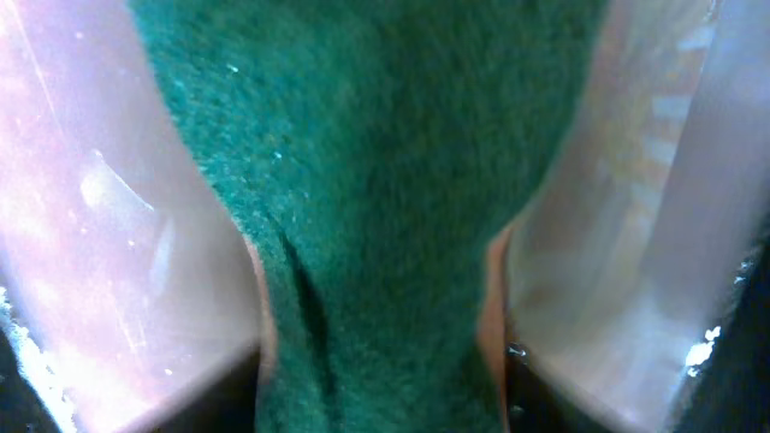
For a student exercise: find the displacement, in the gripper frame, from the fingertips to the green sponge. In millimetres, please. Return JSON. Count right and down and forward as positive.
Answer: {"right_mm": -1, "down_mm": -59, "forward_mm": -2}
